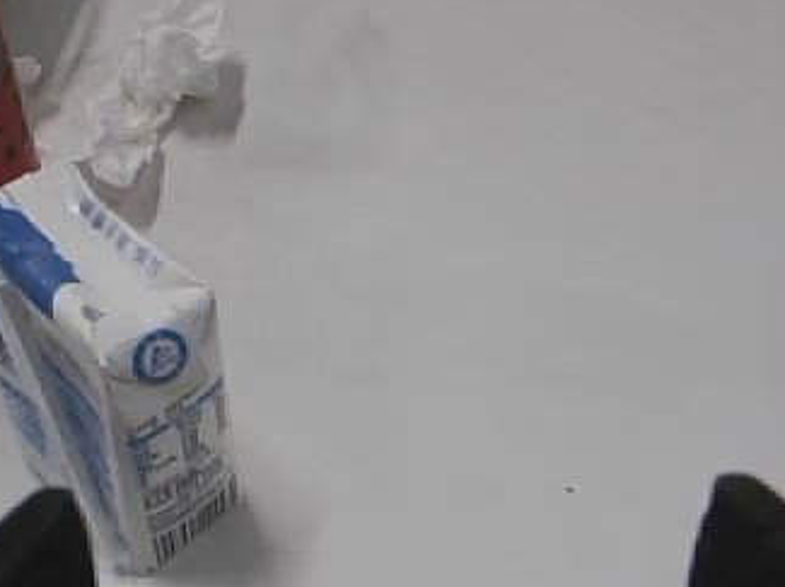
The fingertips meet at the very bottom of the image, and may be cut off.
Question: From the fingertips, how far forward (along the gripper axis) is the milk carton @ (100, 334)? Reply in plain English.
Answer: The fingertips would draw level with the milk carton @ (100, 334) after a forward move of 5.6 inches.

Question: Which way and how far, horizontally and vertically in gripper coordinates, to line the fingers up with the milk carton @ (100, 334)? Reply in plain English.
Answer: The alignment correction needed for the milk carton @ (100, 334) in the gripper's frame is 2.5 inches to the left and 1.4 inches down.

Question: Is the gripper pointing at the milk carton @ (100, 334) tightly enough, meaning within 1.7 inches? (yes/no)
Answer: no

